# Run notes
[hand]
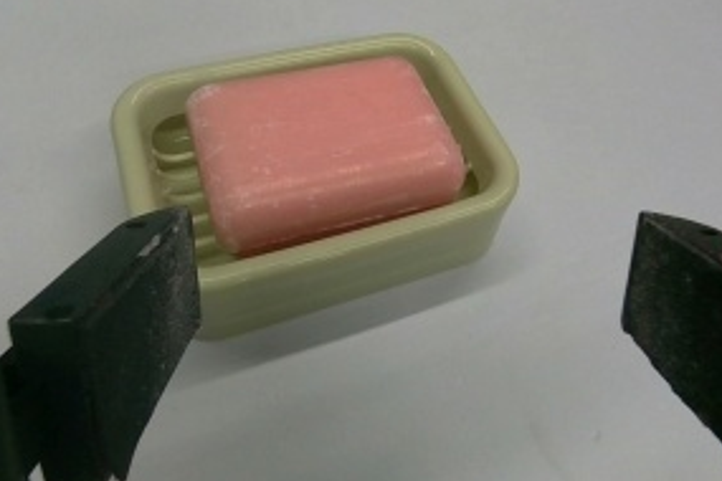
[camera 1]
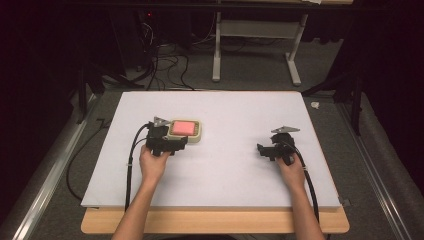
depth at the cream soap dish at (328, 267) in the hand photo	16.0 centimeters
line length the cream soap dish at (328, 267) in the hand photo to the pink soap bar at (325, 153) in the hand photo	3.3 centimeters
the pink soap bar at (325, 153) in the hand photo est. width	5.3 centimeters
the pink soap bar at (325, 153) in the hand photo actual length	7.5 centimeters
